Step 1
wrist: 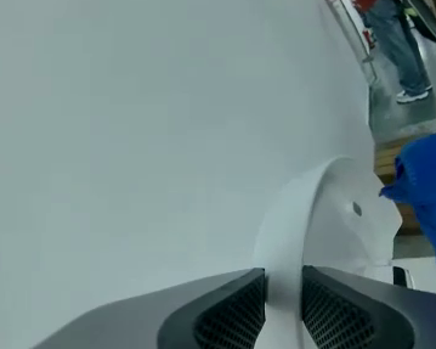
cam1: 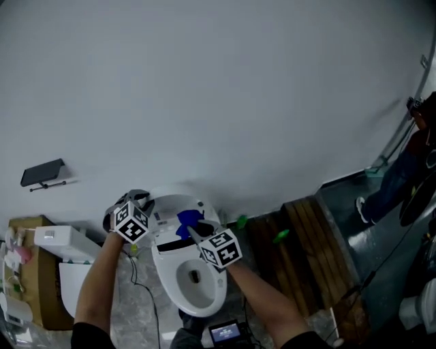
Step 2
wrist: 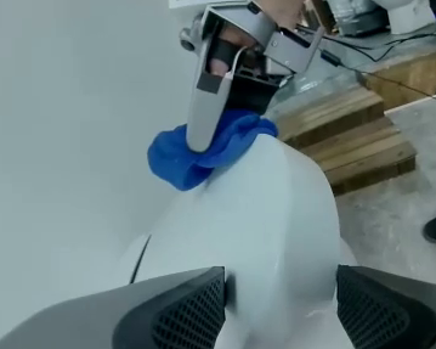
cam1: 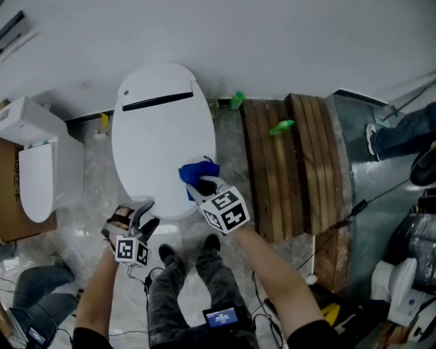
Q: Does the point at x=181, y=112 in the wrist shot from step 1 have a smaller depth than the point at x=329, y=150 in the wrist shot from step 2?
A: yes
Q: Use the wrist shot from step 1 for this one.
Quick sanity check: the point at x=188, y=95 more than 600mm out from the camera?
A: no
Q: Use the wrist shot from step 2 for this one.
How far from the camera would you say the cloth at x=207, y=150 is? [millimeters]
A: 195mm
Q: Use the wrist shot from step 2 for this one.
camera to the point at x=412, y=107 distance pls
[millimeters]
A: 664mm
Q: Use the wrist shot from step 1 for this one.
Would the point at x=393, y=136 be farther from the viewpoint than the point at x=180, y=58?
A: yes
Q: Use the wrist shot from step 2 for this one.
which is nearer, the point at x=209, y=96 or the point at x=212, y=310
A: the point at x=212, y=310
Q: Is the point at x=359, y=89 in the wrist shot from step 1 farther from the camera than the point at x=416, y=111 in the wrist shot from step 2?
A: yes
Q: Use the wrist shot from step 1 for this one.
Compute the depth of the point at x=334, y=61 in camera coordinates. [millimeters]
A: 845mm
